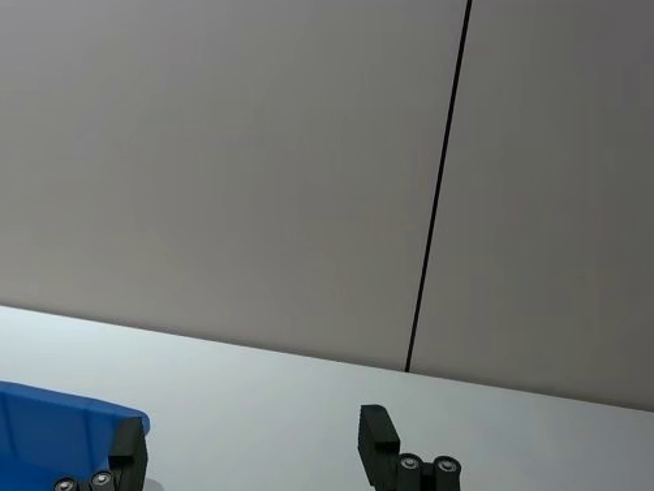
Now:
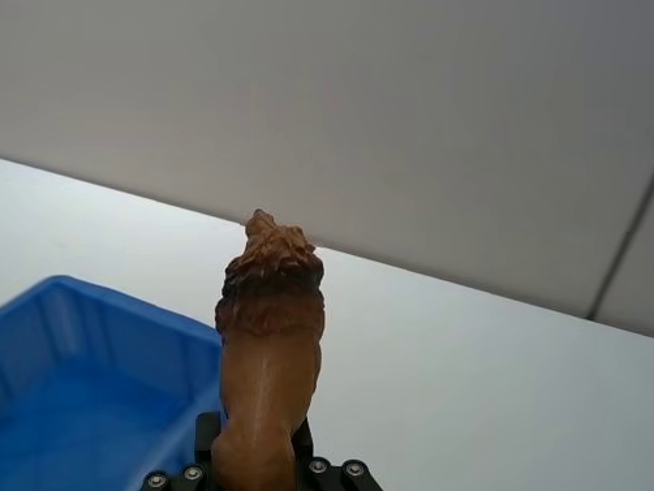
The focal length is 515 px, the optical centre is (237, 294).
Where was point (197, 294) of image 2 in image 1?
[89, 389]
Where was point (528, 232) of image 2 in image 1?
[353, 310]
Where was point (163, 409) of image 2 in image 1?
hidden
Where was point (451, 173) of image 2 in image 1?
[291, 269]
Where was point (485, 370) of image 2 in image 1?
[336, 420]
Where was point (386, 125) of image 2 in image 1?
[237, 235]
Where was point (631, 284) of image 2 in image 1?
[429, 342]
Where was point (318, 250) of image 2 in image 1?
[194, 342]
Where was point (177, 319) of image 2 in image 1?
[77, 401]
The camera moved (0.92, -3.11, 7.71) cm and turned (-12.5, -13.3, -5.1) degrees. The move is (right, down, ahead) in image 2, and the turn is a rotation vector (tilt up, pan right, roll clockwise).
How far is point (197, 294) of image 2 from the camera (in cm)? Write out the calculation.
Same point in image 1: (89, 389)
Lens distortion: small
Corrected for the turn = (89, 389) rotated by (12.5, 13.3, 5.1) degrees = (211, 266)
Disparity in y = 266 - 294 = -28 px
Pixels from centre = 266 - 294 = -28 px
Depth = (focal length * move down - pixels from centre * move ahead) / disparity = (515 * (-3.11) - (-28) * 7.71) / (-28) = (-1601.65 - (-215.88)) / (-28) = -1385.77 / (-28) = 49.5 cm
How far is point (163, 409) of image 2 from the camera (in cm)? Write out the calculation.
Same point in image 1: hidden, so can't triangulate
Estimated depth ≈ 36.6 cm
